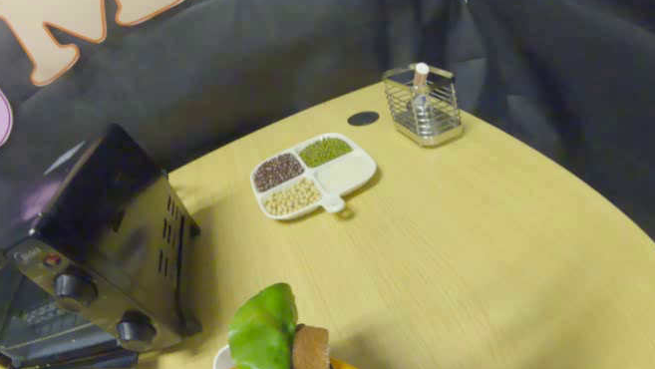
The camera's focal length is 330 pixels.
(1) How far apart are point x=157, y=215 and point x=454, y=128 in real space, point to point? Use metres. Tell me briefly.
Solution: The direct distance between point x=157, y=215 and point x=454, y=128 works out to 0.413 metres.
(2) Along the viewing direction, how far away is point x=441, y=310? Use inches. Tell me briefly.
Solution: The z-distance from the camera to point x=441, y=310 is 9.7 inches.
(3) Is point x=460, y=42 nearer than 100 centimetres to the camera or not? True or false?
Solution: True
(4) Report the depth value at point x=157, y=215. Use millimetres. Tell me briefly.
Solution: The distance from the camera to point x=157, y=215 is 344 millimetres.
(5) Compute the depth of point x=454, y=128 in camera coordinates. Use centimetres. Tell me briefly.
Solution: Point x=454, y=128 appears at a camera distance of 43.9 centimetres.
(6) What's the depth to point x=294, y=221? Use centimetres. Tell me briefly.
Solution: From where the picture was taken, point x=294, y=221 is about 38.8 centimetres away.
